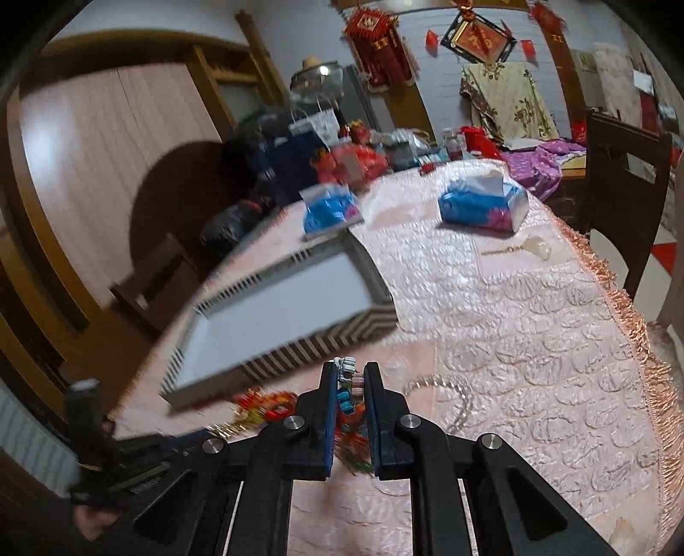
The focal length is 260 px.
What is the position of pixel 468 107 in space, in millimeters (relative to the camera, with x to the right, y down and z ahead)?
(1271, -2001, 1915)

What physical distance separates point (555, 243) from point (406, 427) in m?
0.35

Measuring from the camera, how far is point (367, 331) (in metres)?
0.28

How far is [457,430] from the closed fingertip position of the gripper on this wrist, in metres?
0.11

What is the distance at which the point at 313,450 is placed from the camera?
68mm

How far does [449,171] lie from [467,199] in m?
0.36

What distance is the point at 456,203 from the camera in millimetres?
370

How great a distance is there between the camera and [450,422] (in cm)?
17.6

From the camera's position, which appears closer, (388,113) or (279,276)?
(279,276)

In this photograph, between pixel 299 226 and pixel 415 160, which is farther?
pixel 415 160

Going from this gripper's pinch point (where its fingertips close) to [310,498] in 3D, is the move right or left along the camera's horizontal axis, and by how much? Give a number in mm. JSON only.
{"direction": "left", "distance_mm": 28}

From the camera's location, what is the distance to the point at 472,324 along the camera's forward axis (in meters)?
0.24

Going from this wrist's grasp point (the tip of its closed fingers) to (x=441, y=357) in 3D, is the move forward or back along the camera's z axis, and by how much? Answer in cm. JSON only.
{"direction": "forward", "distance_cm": 9.7}

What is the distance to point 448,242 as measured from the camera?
0.37 meters

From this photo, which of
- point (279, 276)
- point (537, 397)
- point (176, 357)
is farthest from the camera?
point (279, 276)

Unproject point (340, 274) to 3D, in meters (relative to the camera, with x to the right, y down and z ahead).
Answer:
(-0.006, -0.045, 0.404)

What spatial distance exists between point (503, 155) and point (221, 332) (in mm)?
2470

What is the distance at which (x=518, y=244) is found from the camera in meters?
0.30

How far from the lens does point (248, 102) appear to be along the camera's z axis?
1757mm

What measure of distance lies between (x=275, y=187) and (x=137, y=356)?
811 millimetres

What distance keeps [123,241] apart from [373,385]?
127.6cm

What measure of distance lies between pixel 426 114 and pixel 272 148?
2138 mm

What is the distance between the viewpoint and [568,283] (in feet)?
0.70

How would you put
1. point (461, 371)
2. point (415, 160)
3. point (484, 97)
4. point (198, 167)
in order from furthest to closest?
point (484, 97) → point (198, 167) → point (415, 160) → point (461, 371)

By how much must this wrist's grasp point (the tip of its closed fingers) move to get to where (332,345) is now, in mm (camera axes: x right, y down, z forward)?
(-14, 8, 148)

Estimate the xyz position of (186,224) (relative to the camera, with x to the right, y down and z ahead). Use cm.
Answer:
(-79.2, -39.9, 110.8)

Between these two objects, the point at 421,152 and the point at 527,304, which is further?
the point at 421,152
